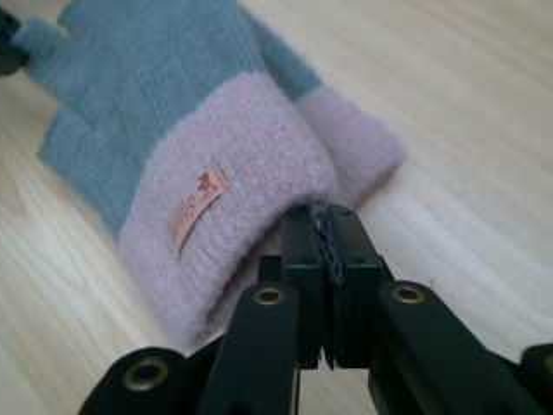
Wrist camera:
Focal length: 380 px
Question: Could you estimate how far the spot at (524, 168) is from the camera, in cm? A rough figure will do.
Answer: 17 cm

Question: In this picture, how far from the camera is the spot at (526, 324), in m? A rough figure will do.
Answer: 0.15 m

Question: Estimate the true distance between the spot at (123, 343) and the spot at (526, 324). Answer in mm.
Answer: 160 mm

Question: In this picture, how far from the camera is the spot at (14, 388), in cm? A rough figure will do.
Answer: 15 cm

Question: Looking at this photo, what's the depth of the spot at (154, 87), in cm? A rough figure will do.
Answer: 15 cm

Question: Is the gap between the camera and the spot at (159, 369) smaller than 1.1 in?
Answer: no

